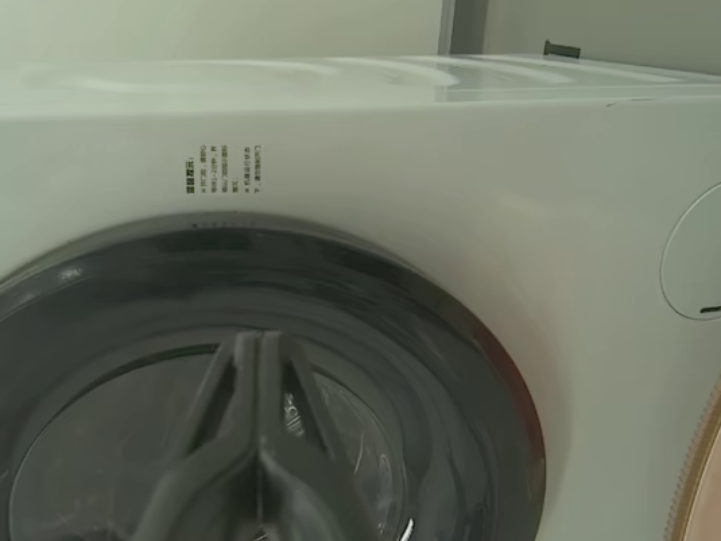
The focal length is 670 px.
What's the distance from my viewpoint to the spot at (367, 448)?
50.1 centimetres
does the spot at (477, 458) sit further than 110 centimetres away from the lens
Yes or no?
No
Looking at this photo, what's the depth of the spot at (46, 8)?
87.3 centimetres
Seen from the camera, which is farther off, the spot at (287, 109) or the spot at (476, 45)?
The spot at (476, 45)
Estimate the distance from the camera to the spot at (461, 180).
45.6 centimetres
